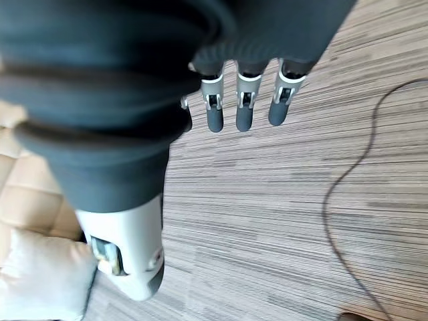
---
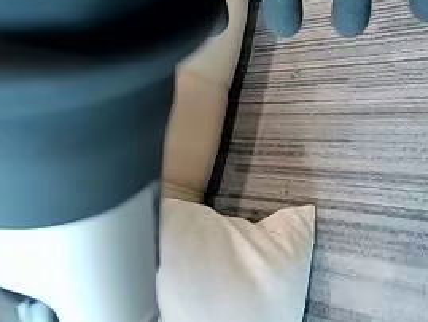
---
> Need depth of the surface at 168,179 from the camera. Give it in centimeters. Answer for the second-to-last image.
101.6 centimeters
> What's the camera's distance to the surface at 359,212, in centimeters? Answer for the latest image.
70.4 centimeters
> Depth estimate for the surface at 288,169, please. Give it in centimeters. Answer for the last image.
79.8 centimeters
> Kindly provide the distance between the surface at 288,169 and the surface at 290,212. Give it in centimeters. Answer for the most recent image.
7.7 centimeters
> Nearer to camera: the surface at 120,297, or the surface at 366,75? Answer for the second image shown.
The surface at 120,297
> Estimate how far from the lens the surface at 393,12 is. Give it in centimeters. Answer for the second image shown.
73.2 centimeters
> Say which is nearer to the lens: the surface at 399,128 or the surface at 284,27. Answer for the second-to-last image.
The surface at 284,27
